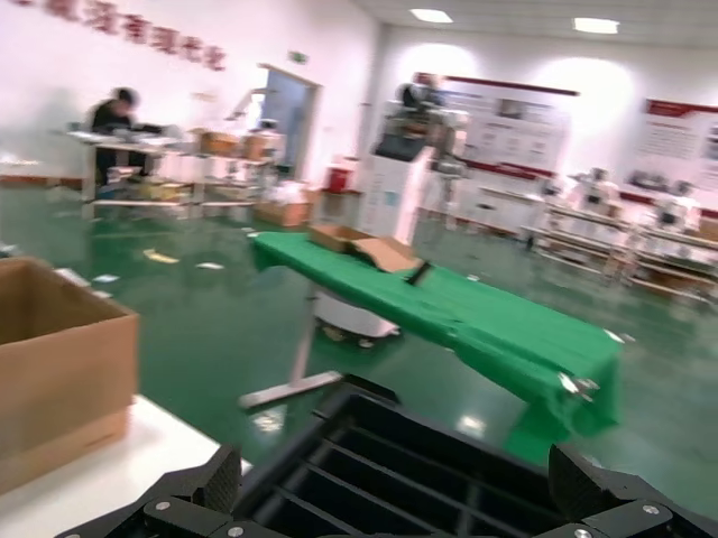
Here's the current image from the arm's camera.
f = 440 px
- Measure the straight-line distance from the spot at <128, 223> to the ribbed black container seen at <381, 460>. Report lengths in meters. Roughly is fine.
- 4.21 m
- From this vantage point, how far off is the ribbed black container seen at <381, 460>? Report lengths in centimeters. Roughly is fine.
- 43 cm
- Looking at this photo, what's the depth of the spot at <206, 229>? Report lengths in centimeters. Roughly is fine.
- 433 cm
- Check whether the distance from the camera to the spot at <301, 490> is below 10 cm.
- No
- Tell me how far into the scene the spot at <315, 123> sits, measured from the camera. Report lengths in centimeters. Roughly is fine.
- 685 cm
